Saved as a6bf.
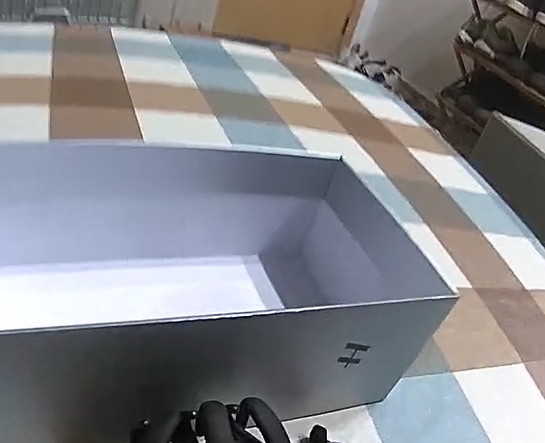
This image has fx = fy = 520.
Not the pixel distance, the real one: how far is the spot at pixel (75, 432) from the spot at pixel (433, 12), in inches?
92.9

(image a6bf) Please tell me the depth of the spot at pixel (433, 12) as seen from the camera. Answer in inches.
83.2

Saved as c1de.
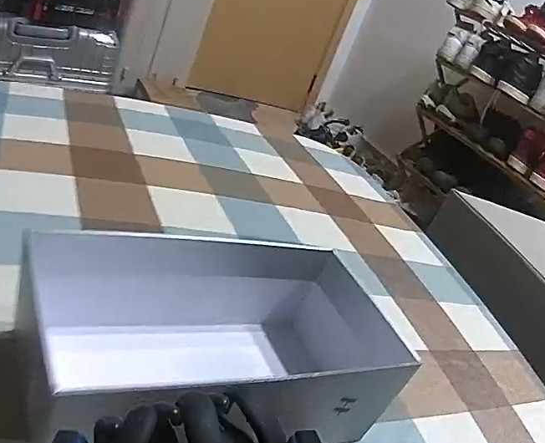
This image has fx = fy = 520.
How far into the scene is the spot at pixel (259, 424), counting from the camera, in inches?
4.5

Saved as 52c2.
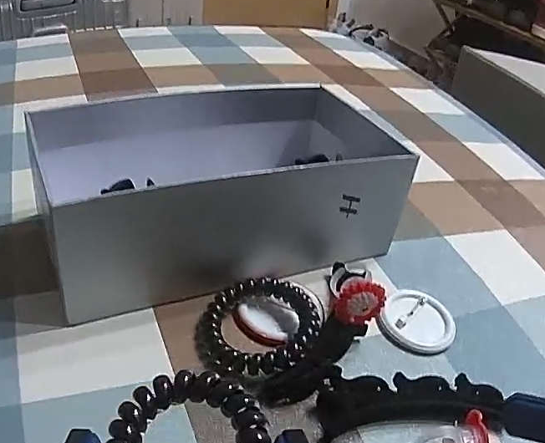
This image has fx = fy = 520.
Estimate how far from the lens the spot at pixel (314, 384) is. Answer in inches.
7.9

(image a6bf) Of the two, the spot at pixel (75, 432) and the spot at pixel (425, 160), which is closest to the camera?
spot at pixel (75, 432)

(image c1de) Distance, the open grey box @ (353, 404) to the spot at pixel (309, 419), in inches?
1.0

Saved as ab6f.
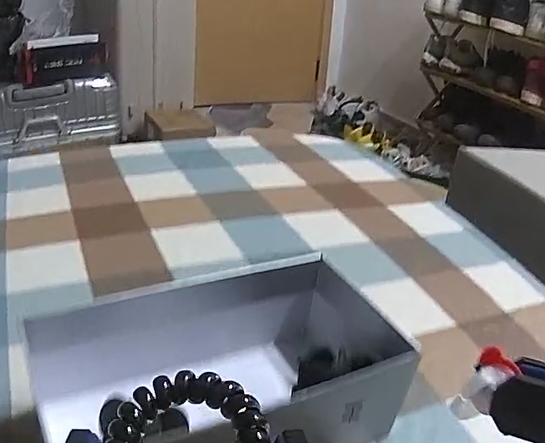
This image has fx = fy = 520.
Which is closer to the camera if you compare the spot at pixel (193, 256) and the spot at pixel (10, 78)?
spot at pixel (193, 256)

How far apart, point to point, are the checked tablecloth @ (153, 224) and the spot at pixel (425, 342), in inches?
10.0

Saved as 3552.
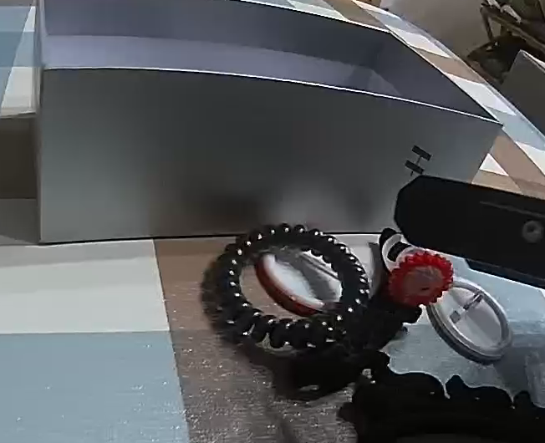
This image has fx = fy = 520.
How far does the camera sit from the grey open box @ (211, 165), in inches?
6.6

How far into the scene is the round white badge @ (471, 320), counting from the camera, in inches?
7.8

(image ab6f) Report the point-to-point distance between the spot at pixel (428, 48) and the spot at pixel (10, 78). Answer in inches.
54.7

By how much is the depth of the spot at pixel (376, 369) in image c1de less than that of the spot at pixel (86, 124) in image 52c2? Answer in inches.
1.4

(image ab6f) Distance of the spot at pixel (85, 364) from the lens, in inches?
10.2

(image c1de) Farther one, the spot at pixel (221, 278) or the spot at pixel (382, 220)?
spot at pixel (382, 220)

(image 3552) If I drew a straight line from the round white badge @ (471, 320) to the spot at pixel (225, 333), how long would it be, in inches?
4.2

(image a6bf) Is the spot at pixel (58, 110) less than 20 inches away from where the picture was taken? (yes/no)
Yes

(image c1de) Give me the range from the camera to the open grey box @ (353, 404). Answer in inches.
9.3

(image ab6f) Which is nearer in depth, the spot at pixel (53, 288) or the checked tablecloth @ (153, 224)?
spot at pixel (53, 288)

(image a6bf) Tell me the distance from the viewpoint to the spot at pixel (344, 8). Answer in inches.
95.4

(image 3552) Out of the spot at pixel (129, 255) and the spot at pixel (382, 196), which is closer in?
spot at pixel (129, 255)

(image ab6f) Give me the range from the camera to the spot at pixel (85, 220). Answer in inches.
17.7

